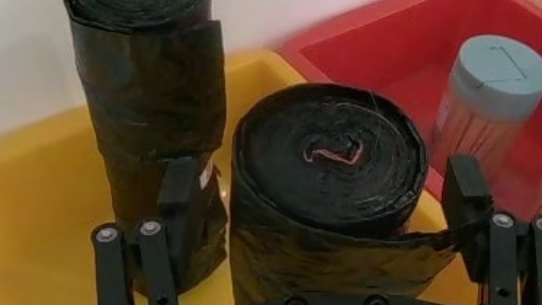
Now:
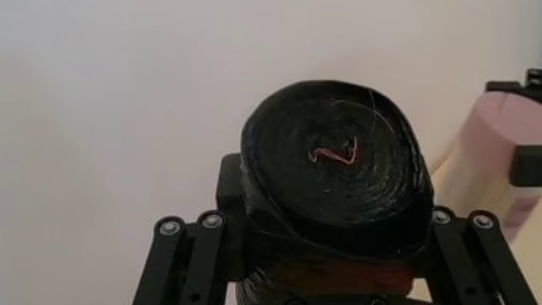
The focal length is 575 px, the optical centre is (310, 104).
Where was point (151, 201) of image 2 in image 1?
out of view
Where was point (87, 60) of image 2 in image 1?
out of view
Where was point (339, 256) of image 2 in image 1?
moved
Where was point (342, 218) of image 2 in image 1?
moved
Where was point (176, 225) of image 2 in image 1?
on the gripper
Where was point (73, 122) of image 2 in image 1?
out of view
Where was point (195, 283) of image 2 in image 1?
on the gripper
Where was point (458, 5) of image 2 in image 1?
out of view
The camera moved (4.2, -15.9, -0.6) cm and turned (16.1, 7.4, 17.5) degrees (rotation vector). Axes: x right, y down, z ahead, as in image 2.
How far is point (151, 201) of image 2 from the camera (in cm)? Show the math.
In image 1: out of view, so can't triangulate
Depth ≈ 29.4 cm
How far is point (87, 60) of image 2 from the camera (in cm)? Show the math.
In image 1: out of view, so can't triangulate
Depth ≈ 24.7 cm
